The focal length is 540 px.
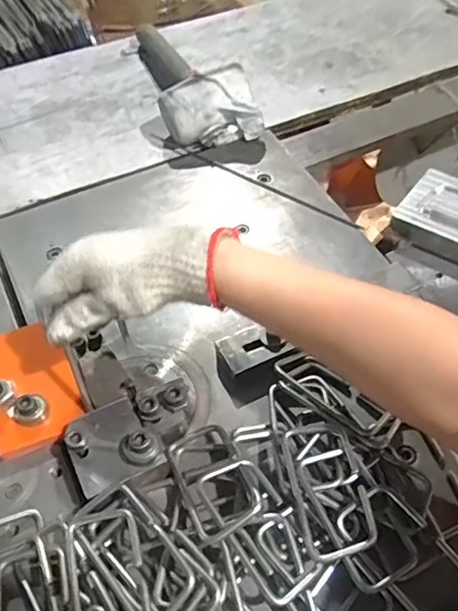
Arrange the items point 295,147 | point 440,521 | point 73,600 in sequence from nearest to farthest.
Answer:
point 73,600, point 440,521, point 295,147

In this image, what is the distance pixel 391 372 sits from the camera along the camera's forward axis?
340 mm

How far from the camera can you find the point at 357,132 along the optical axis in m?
0.765

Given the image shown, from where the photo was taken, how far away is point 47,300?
1.374 feet

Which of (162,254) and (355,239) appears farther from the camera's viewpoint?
(355,239)

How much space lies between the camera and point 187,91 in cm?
67.8

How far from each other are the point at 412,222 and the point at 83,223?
0.352m

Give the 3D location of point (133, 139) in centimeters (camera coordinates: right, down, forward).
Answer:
(-11.9, -20.3, 72.9)

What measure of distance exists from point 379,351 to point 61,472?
27.3 cm

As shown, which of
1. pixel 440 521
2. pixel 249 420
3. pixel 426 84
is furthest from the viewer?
pixel 426 84

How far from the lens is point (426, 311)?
34.1cm

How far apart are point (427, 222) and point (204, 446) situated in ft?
1.069

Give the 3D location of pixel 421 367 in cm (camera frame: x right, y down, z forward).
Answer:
(12.1, 4.0, 33.1)

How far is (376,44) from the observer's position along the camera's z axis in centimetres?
86.8

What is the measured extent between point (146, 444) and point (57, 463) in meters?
0.093

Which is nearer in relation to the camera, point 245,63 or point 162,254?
point 162,254

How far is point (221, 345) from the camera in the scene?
48.1 centimetres

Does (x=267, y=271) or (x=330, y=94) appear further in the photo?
(x=330, y=94)

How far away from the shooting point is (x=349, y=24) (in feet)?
3.031

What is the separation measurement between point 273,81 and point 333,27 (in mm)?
197

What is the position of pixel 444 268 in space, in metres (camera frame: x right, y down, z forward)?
(0.224, -0.036, 0.559)

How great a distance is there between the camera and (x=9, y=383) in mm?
467

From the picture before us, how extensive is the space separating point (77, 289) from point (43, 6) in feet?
4.798
